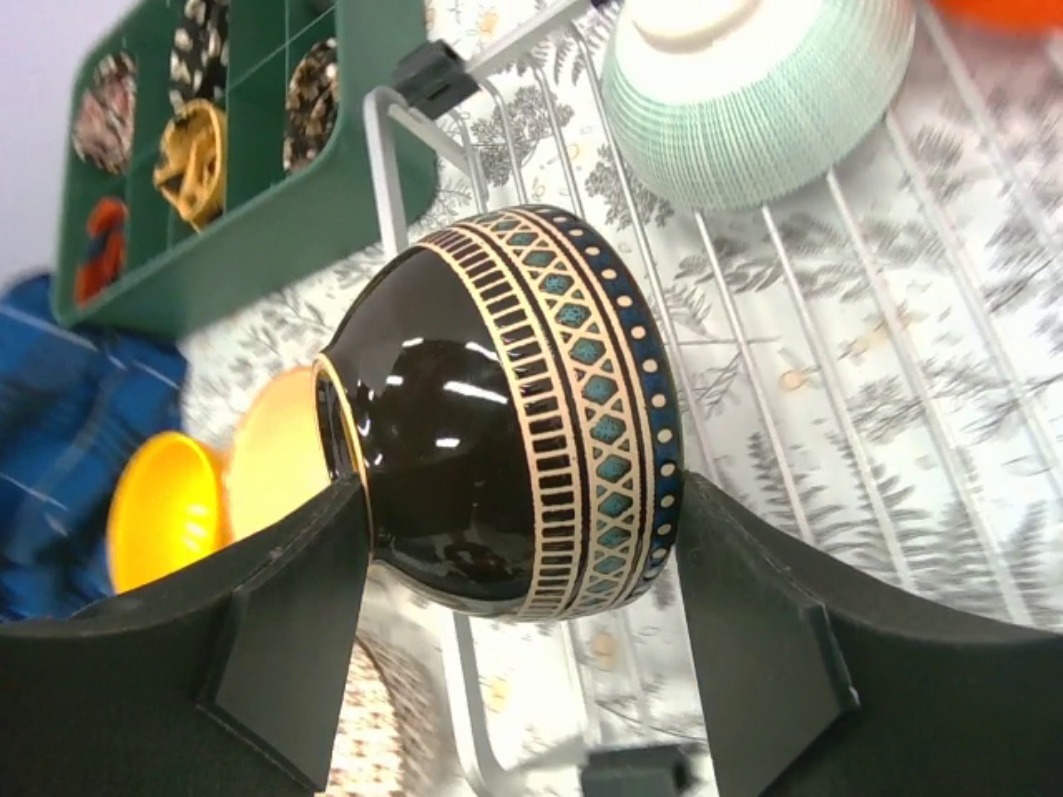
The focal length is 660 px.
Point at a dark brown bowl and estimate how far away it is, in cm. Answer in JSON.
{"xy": [500, 417], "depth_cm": 12.8}
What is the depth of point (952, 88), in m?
0.250
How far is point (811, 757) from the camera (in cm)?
7.7
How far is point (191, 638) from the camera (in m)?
0.068
